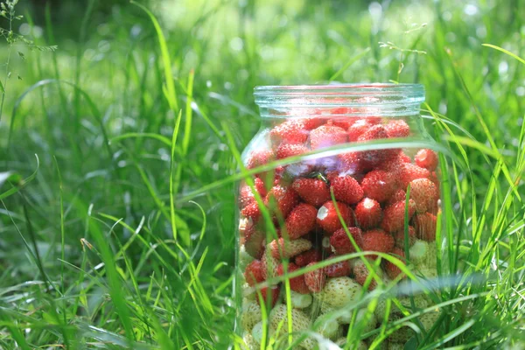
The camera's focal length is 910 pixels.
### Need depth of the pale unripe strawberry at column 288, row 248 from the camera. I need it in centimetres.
44.0

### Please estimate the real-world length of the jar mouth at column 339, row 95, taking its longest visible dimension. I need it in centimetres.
8.5

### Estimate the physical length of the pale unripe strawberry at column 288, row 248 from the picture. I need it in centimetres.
2.1

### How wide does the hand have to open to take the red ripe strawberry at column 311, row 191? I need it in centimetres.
1.2

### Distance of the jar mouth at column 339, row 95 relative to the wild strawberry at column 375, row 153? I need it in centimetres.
3.4

